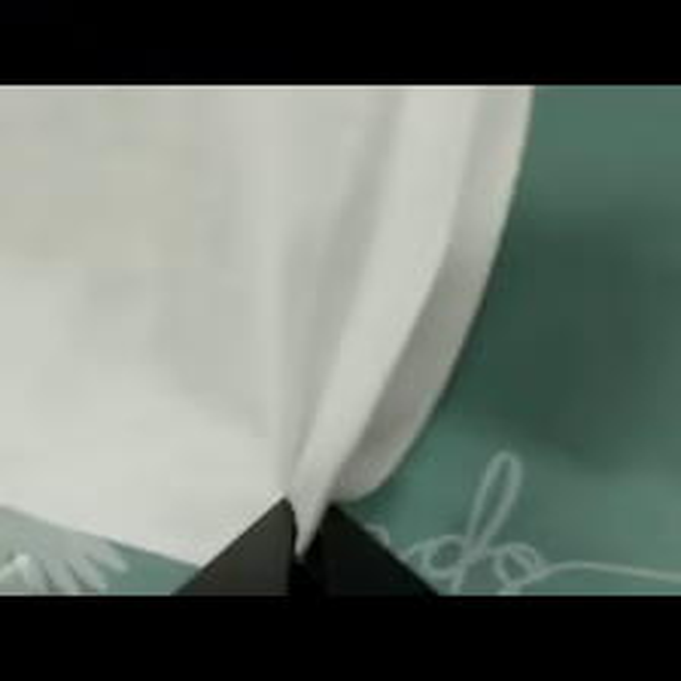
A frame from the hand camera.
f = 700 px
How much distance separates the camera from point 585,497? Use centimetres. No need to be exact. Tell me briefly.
Measured from the camera, point 585,497 is 16 cm away.
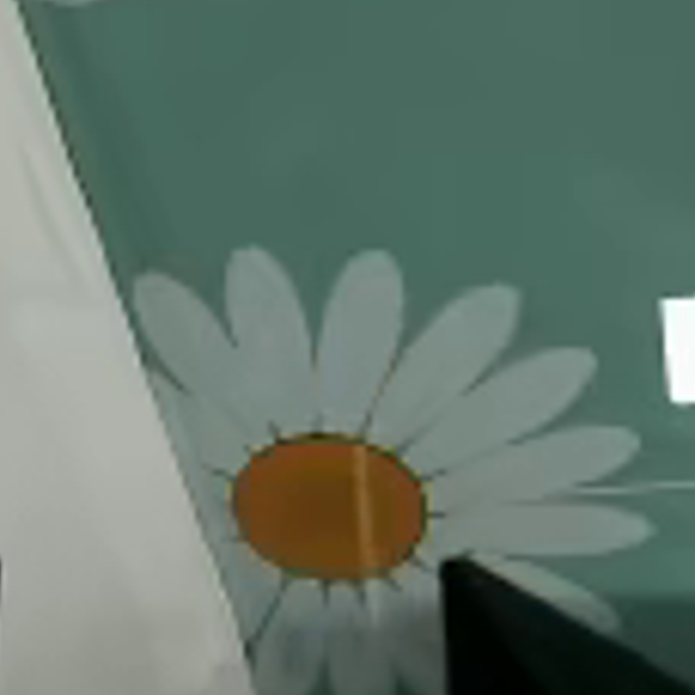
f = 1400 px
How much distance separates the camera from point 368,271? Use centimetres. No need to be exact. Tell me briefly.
Measured from the camera, point 368,271 is 27 cm away.
